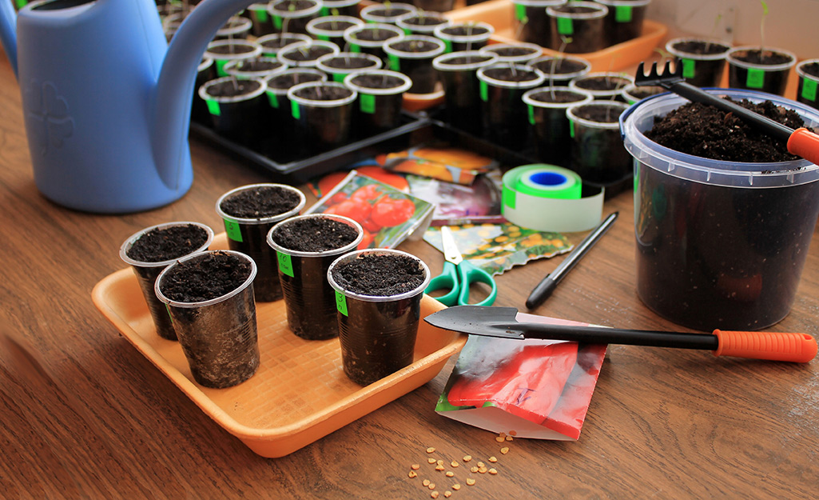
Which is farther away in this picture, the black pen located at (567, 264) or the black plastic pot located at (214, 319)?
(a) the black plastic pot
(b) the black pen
(b)
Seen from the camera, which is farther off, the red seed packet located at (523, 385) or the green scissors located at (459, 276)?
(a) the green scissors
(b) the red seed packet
(a)
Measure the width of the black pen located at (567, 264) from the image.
0.9 cm.
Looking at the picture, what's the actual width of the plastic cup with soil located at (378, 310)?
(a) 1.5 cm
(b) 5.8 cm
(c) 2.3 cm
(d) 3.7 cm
(b)
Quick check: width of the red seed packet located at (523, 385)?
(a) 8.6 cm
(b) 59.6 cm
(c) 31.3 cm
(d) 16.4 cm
(a)
